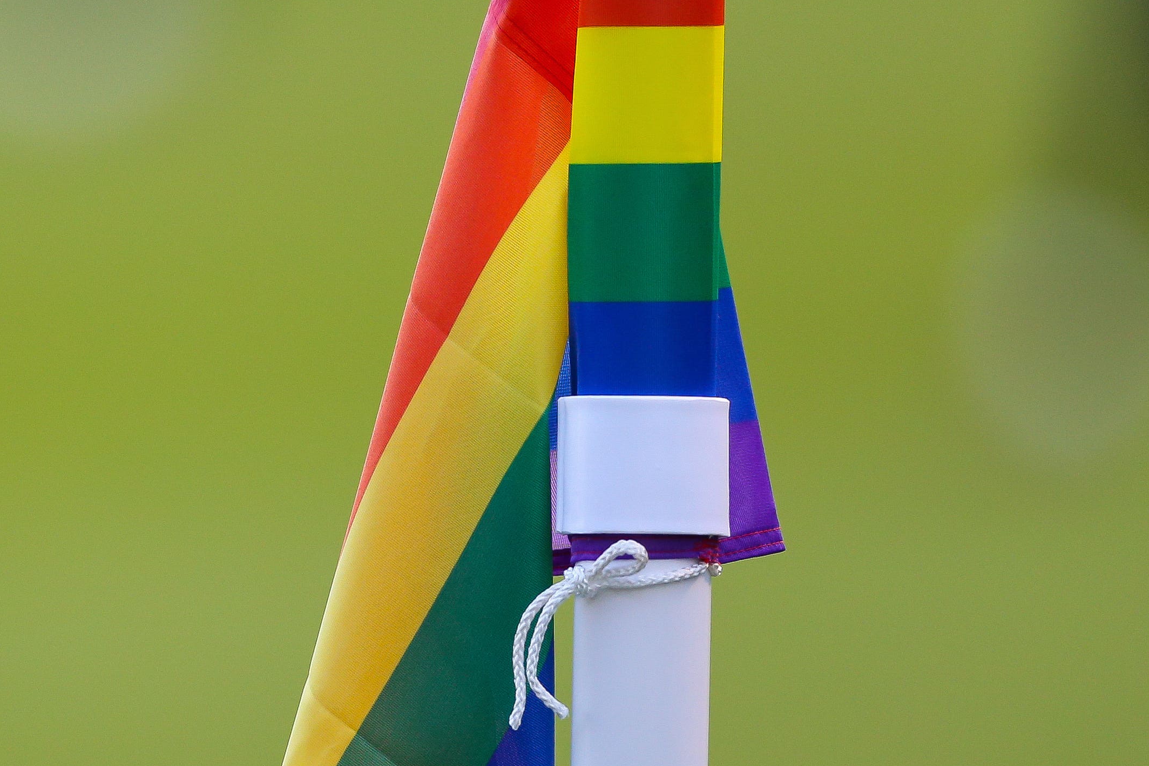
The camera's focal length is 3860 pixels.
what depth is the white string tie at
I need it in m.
1.4 meters.

